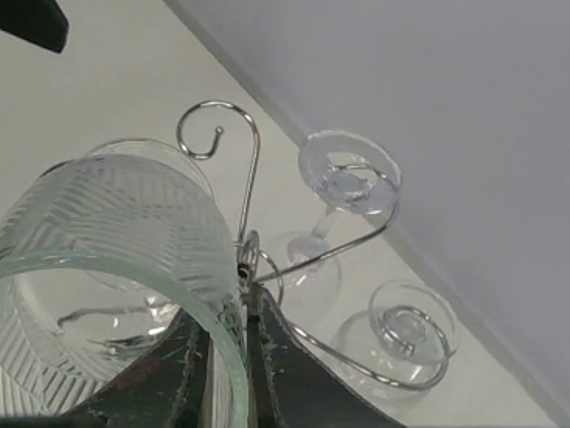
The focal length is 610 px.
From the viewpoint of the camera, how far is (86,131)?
754 millimetres

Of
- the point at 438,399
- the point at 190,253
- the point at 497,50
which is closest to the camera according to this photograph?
the point at 190,253

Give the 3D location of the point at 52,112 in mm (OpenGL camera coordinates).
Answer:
(-295, 129, -753)

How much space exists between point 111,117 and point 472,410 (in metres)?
0.57

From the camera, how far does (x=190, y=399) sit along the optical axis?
0.08 metres

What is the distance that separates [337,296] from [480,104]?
0.901ft

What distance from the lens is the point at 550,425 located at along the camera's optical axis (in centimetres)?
74.6

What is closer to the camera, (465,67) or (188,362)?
(188,362)

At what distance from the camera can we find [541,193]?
2.150 feet

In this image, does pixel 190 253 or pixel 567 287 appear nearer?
pixel 190 253

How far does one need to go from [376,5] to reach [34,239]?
640mm

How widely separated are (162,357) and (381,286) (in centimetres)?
69.3

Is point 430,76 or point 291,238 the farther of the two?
point 291,238

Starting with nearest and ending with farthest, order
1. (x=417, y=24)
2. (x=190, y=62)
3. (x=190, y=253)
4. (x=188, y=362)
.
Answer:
(x=188, y=362) → (x=190, y=253) → (x=417, y=24) → (x=190, y=62)

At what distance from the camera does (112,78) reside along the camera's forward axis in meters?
0.81

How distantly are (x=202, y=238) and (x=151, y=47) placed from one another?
0.78 m

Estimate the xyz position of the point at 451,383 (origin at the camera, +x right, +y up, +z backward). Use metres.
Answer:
(0.197, -0.202, -0.732)

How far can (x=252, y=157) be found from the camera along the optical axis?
812 mm

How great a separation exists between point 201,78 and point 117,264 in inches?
30.50

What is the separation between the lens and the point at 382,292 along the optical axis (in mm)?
768

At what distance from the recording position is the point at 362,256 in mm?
788

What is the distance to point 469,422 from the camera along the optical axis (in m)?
0.71

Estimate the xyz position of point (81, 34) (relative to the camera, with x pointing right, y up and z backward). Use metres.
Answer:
(-0.284, 0.250, -0.834)
